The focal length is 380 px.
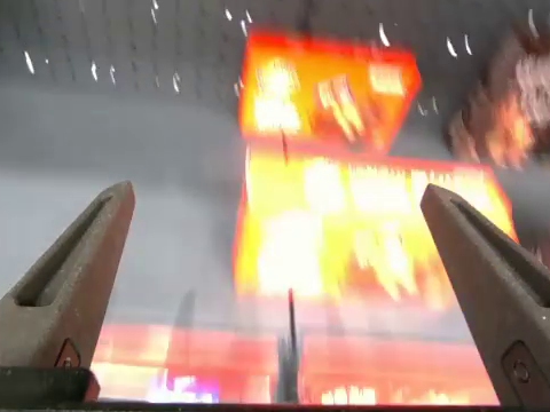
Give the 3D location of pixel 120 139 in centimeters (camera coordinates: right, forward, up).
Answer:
(-16.3, 38.6, 7.1)

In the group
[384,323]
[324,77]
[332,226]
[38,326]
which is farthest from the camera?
[324,77]

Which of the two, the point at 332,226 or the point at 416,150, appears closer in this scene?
the point at 332,226

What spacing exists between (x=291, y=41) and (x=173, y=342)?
315 millimetres

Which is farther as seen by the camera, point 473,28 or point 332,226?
point 473,28

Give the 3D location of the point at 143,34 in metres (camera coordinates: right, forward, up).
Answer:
(-0.144, 0.403, 0.188)

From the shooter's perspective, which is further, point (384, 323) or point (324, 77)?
point (324, 77)

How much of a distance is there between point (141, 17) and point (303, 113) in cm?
20.1

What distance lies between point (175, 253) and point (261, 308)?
84 mm

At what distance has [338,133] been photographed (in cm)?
43.4

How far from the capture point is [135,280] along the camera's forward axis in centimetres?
28.5

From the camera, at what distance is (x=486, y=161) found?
446mm

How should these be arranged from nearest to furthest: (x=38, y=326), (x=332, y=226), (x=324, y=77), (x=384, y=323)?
(x=38, y=326) → (x=332, y=226) → (x=384, y=323) → (x=324, y=77)

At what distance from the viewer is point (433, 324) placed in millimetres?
303

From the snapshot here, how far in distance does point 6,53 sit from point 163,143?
212 mm

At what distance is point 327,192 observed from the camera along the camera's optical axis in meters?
0.241

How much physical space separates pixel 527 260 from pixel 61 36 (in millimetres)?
469

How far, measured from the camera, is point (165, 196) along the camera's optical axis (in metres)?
0.345

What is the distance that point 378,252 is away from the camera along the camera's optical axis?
27.2 cm

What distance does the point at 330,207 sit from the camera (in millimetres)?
237

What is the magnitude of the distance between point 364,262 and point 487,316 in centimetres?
18.8

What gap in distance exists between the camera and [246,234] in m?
0.254

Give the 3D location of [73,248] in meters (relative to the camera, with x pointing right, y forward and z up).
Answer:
(-0.049, 0.089, -0.011)
